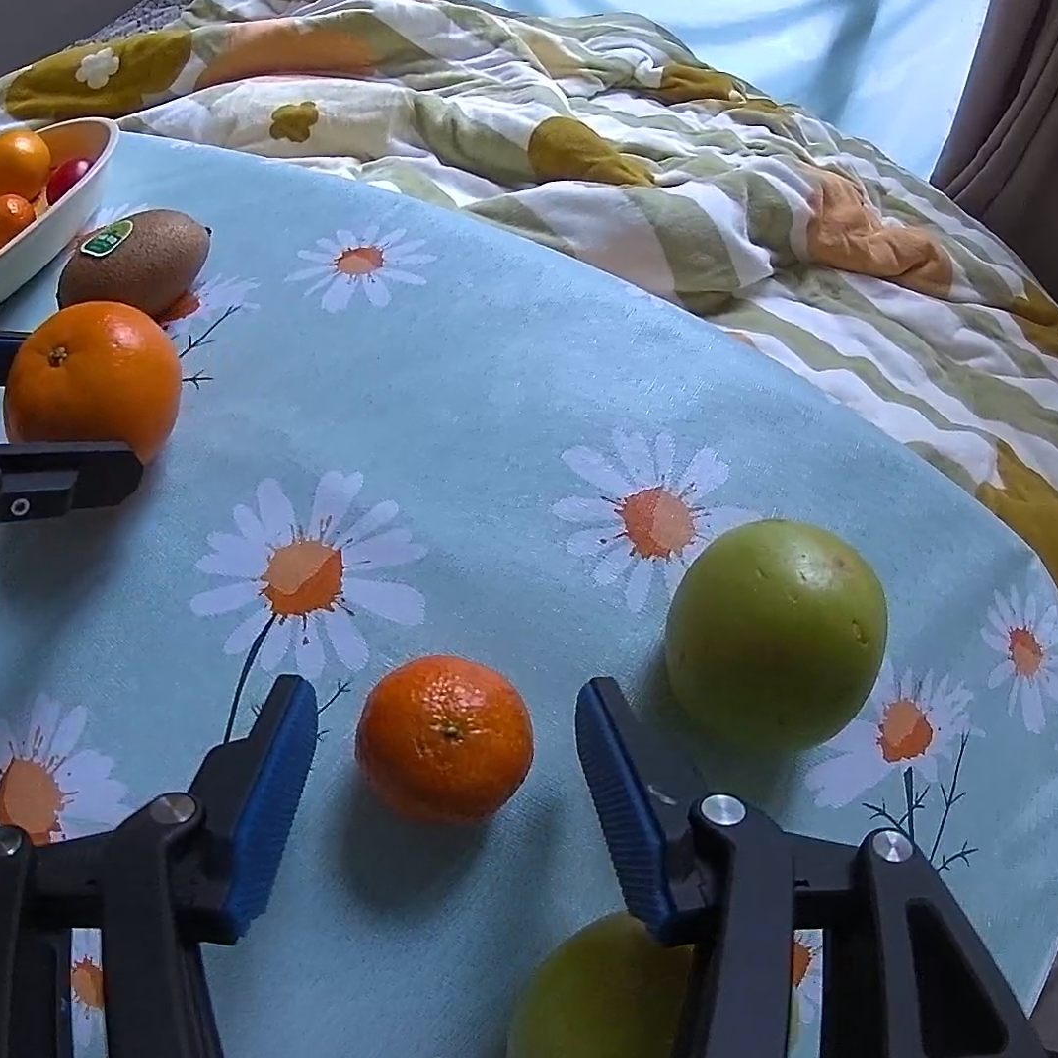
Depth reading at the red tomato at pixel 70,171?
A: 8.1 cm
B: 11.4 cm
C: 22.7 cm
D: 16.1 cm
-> C
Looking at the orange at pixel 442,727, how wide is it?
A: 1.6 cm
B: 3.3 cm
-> B
